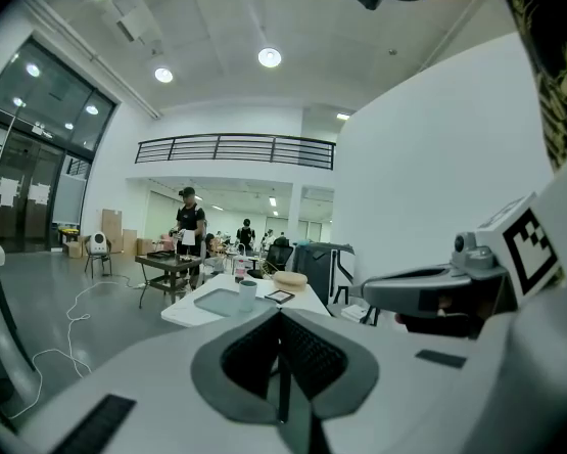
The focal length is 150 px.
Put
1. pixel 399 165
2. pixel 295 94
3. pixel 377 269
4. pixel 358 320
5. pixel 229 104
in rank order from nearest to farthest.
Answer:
pixel 358 320
pixel 399 165
pixel 377 269
pixel 295 94
pixel 229 104

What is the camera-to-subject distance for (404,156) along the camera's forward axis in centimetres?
126.8

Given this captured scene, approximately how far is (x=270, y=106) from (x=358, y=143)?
309.8 cm

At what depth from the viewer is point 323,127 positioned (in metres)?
4.139

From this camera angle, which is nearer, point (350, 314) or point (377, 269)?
point (350, 314)

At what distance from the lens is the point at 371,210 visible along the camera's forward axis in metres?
1.831

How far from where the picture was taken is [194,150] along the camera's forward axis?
3.783 meters

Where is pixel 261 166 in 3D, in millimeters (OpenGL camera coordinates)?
(-524, 1449, -3515)

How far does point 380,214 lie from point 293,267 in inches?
66.15

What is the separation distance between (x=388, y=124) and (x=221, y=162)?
3540 mm

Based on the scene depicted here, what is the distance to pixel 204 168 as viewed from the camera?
357.6 cm

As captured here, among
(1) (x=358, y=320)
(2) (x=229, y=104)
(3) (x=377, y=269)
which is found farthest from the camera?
(2) (x=229, y=104)

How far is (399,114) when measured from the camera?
1.261 m

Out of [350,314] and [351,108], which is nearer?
[350,314]

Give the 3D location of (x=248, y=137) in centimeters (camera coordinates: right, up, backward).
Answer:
(-89.7, 237.9, -372.6)

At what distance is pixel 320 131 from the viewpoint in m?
4.147

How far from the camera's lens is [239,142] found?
3722 millimetres

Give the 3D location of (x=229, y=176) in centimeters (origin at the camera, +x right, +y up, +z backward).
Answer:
(-129.4, 123.0, -351.0)

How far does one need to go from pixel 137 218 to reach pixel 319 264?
21.180 feet

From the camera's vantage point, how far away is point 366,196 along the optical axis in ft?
6.483

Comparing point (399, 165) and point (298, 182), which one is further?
point (298, 182)

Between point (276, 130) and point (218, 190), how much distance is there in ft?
8.966

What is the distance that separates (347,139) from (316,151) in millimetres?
1002
